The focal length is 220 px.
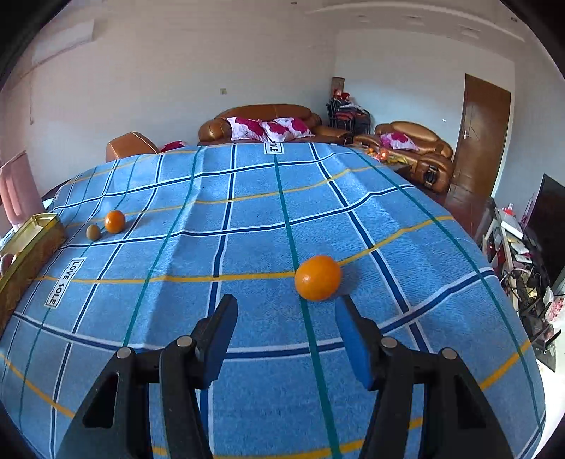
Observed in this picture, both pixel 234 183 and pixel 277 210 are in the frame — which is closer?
pixel 277 210

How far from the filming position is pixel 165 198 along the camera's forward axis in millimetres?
332

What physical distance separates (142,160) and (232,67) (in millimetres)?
2868

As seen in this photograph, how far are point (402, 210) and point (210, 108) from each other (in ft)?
9.60

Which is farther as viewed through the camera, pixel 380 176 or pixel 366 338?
pixel 380 176

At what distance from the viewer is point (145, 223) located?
277 millimetres

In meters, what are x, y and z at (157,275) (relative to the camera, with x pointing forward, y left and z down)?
(0.196, 0.132, 0.033)

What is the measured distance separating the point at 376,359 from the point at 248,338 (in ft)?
0.36

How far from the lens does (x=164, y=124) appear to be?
6.611 ft

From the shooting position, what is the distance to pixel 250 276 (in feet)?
0.66

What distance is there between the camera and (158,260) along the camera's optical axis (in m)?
0.21

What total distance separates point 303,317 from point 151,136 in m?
2.75

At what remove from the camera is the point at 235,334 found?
0.500ft

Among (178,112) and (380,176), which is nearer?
(380,176)

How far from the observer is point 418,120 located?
279.2 cm

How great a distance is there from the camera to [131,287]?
18.1 cm

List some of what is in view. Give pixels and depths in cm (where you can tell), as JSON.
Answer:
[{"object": "orange", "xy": [317, 277], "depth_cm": 16.6}, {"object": "cluttered TV stand", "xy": [515, 243]}, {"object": "small pale fruit", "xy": [94, 231]}]

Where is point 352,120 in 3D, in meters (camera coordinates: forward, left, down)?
(3.146, -1.152, -2.089)
